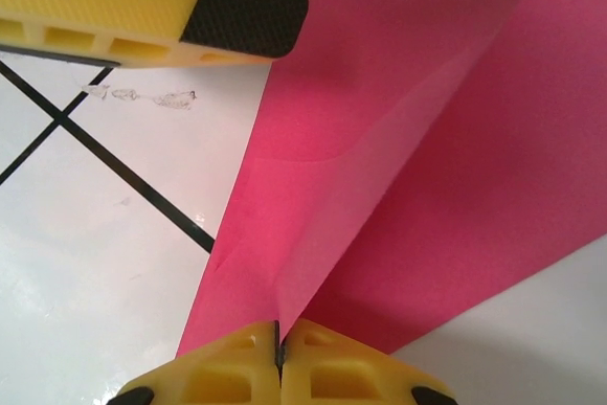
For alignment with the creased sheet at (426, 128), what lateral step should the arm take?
4.0 centimetres right

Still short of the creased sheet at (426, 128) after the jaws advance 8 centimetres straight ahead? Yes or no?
No

